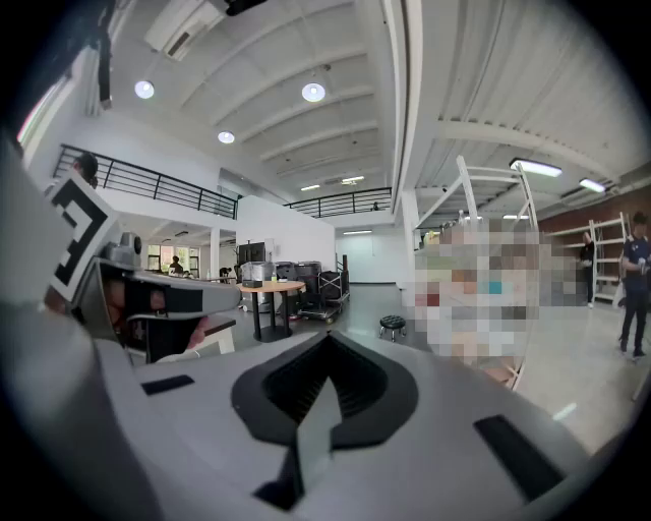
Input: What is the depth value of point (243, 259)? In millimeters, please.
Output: About 4602 millimeters.
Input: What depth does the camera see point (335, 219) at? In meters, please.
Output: About 5.352 meters.
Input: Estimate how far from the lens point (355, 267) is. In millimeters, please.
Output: About 6183 millimeters.
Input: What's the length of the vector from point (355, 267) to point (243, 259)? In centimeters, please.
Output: About 415.0 centimeters.
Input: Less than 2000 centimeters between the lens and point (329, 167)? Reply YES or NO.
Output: YES.
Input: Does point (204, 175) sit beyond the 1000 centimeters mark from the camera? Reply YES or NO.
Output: NO.
